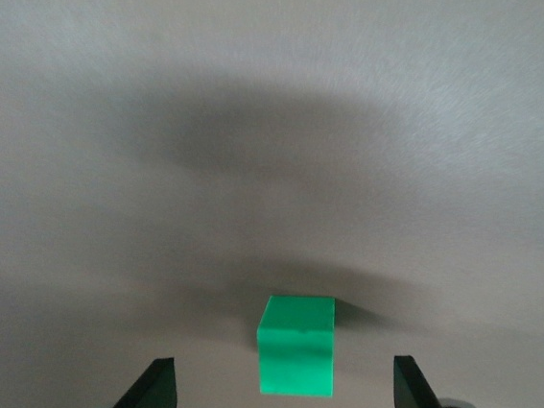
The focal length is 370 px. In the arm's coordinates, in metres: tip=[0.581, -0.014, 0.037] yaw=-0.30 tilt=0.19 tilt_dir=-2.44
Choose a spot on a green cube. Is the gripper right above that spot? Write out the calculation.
Green cube: at (297, 324)
Where the gripper would land: (285, 360)
Gap right in the image ≈ 0.005 m
Gap up in the image ≈ 0.014 m
Image right, in the arm's axes = (cos(yaw), sin(yaw)) = (cos(-0.30), sin(-0.30)) = (0.955, -0.296)
Image up, in the arm's axes = (-sin(yaw), cos(yaw)) = (0.296, 0.955)
Move = gap right · image right + gap up · image up = 0.005 · (0.955, -0.296) + 0.014 · (0.296, 0.955) = (0.009, 0.012) m
Goal = tip + move = (0.581, -0.014) + (0.009, 0.012) = (0.590, -0.002) m
Length of the move = √(0.009² + 0.012²) = 0.015 m
Lined up (within 0.02 m)? 0.015 < 0.02, so yes
